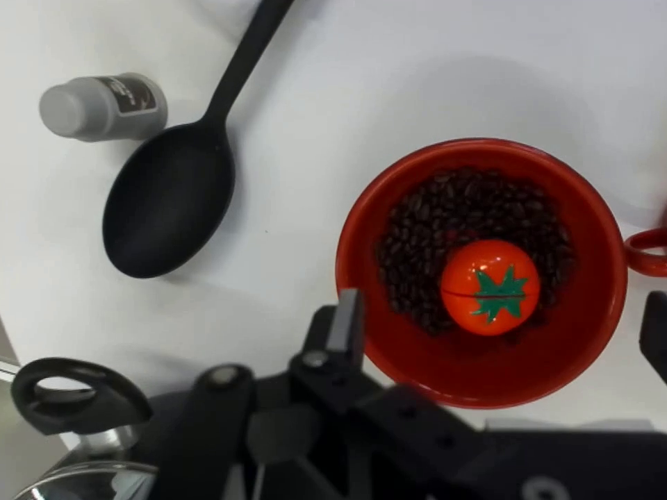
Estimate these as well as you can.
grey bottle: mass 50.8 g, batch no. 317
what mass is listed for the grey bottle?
50.8 g
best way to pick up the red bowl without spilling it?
Grip the rim, keep it level
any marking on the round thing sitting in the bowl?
Yes, it has a green leaf-like star shape on it with a dark line running across.
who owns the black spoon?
Can't tell who owns it from the photo.
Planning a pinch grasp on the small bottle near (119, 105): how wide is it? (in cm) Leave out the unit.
3.8
